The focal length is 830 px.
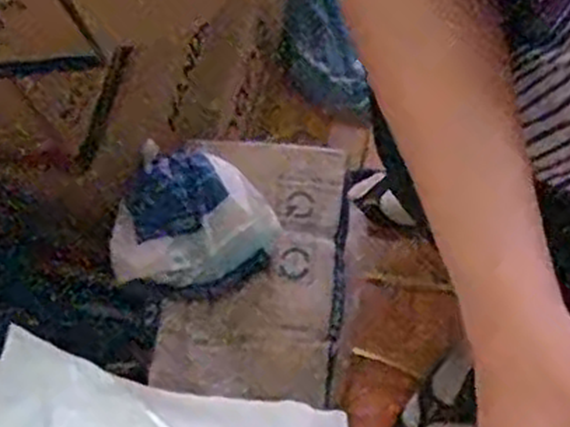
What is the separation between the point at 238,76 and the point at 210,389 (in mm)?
556

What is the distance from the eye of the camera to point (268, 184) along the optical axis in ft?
3.588

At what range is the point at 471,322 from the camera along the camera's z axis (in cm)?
36.1

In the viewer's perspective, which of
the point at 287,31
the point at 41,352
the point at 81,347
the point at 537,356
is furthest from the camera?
the point at 287,31

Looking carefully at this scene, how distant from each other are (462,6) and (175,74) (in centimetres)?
89.2

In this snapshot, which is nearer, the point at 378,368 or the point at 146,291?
the point at 146,291

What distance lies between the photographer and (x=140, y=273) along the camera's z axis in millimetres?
1044

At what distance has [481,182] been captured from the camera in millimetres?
378

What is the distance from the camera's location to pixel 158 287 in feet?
3.427

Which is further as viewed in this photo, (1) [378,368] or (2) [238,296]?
(1) [378,368]

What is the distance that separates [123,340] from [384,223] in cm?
49.7

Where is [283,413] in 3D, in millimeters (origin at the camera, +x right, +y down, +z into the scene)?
(-1, 165, 693)

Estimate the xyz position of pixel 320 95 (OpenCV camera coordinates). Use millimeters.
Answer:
(65, -217, 1531)

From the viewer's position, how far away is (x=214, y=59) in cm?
130.0

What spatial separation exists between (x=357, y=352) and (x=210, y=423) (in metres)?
0.641

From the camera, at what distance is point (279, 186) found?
109.6cm

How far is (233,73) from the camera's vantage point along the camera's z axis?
134.8cm

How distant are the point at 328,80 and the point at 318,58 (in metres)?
0.045

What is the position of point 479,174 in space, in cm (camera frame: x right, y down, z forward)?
(8.9, -1.8, 37.9)

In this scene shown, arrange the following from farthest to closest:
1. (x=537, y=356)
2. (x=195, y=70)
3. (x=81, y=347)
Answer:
(x=195, y=70)
(x=81, y=347)
(x=537, y=356)

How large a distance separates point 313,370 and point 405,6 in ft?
2.394

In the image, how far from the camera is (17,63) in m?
0.739

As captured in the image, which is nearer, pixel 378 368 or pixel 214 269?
pixel 214 269
